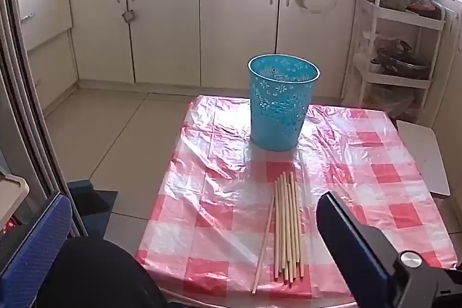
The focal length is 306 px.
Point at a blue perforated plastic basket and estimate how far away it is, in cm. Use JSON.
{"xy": [283, 109], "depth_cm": 52.9}
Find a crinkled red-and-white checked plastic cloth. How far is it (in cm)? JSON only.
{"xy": [382, 183], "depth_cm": 48.1}
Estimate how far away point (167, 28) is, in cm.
148.4
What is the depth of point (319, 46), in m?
1.353
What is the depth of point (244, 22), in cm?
138.9
